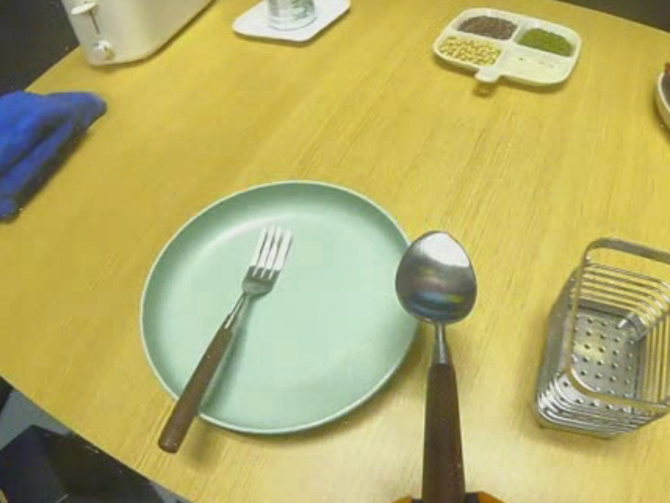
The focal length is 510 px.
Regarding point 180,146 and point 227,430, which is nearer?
point 227,430

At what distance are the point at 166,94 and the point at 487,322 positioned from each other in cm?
48.3

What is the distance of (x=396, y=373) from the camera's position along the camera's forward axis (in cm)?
33.4

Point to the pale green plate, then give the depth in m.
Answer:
(343, 262), 0.387 m

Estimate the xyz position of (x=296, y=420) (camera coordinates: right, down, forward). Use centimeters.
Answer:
(-2.7, 12.2, 31.0)

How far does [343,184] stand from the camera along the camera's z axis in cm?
44.5

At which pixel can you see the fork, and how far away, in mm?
(227, 336), 338 mm

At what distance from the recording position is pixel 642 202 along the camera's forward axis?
15.39 inches

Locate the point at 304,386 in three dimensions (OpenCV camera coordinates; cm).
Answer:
(-2.2, 10.2, 33.2)

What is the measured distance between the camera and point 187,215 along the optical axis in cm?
44.8

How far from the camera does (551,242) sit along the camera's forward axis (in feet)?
1.249

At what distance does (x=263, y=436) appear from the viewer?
0.322 m

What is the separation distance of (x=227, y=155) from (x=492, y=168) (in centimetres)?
25.0

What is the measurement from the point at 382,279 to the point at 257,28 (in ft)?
1.558

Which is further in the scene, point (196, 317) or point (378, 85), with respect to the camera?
point (378, 85)

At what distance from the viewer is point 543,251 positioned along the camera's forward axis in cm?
37.7

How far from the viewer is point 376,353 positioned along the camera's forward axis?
333 mm

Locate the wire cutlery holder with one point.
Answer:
(620, 339)

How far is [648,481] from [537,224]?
0.243m

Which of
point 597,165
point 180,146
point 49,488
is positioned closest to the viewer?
point 597,165

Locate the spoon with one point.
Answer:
[440, 375]
